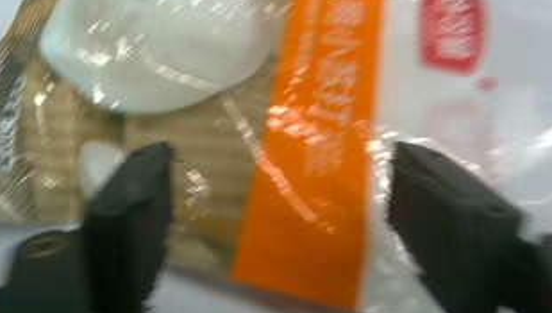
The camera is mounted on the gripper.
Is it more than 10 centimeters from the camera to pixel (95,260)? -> nope
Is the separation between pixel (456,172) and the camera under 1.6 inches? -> nope
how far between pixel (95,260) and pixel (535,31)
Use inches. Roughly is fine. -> 8 inches
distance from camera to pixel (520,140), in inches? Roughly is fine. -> 6 inches
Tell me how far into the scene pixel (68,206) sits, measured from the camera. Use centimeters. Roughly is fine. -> 13 centimeters
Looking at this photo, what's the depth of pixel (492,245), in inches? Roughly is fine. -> 3 inches
